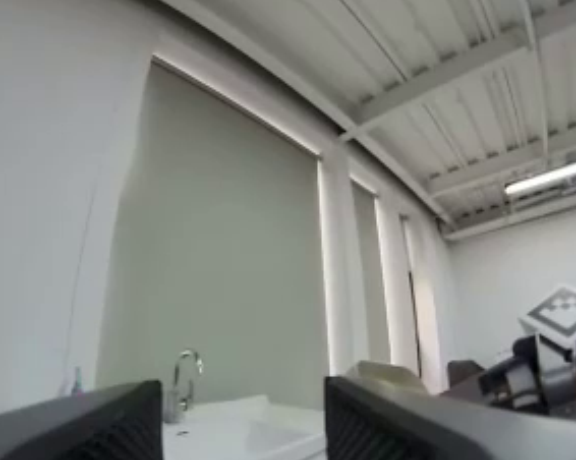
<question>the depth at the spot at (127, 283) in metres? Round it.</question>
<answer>The scene depth at the spot at (127, 283) is 1.1 m.</answer>
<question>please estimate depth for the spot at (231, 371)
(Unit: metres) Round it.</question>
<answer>The camera sees the spot at (231, 371) at a depth of 1.4 m.</answer>
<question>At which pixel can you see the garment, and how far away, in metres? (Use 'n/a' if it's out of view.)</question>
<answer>n/a</answer>
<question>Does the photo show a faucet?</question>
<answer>yep</answer>
